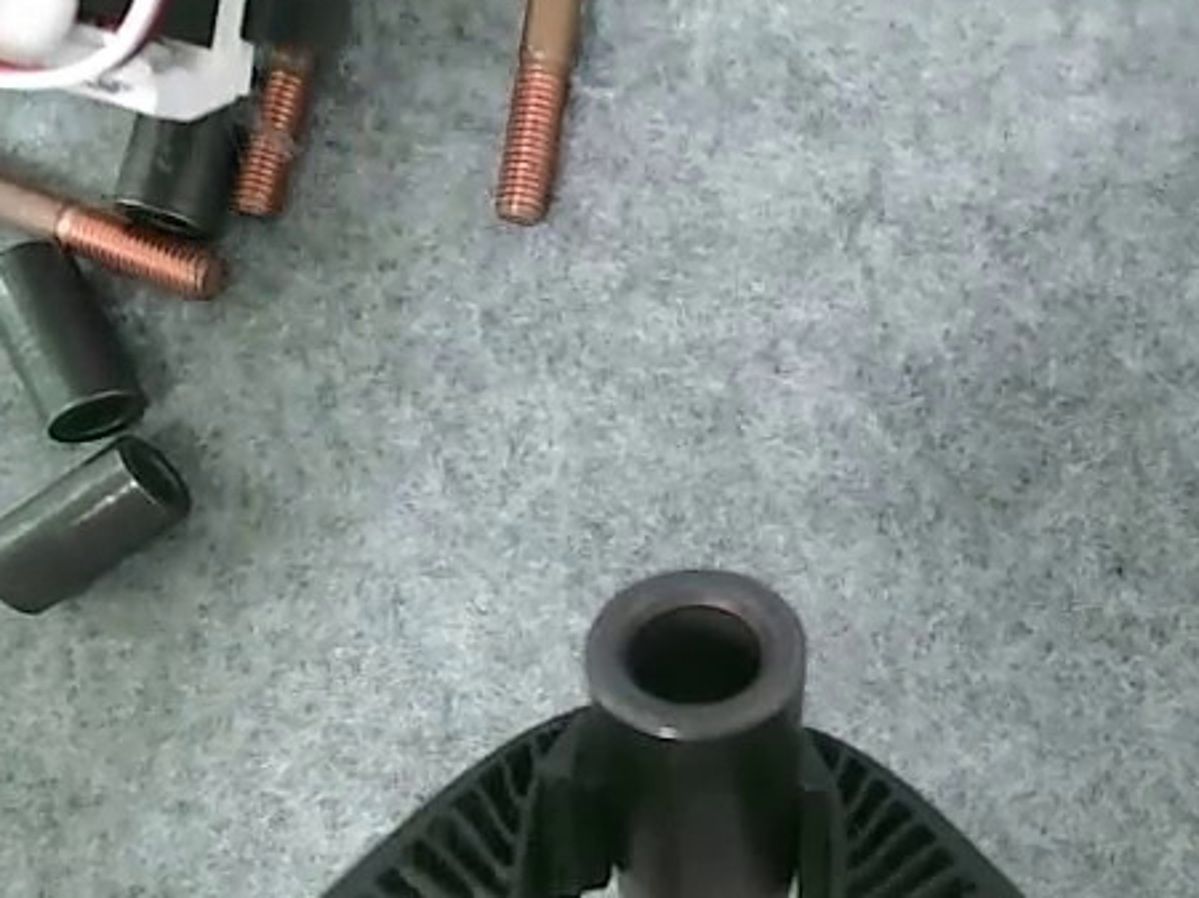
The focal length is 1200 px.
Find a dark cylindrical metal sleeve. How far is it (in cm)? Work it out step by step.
Location: (115, 502)
Endpoints: (52, 487), (108, 568)
Size in pixels = √((108 − 52)² + (568 − 487)²) = 98 px
Real size ≈ 1.7 cm
Distance from the camera = focal length × real size / size in pixels = 1200 × 1.7 / 98 = 20.8 cm
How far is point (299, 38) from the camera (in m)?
0.193
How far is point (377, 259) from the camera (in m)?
0.233
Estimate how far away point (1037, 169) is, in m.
0.224
